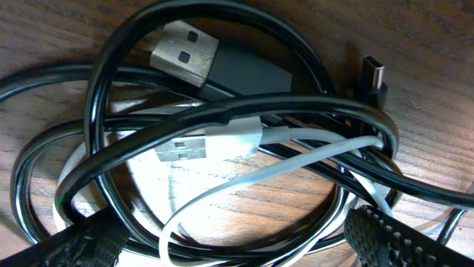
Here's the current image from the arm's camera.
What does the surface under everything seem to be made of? Brown wood
Which direction, left or right, aligns the end effector with the small plug near (x=374, y=76)? right
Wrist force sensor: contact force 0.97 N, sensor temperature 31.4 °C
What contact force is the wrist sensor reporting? The wrist sensor reports a contact force of 0.97 N.
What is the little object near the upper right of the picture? It is a small black connector with a metal tip.
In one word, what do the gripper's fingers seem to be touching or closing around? Cables
Up or down, going by the wrist camera, to point the end effector at the black plug near (x=215, y=63)? up
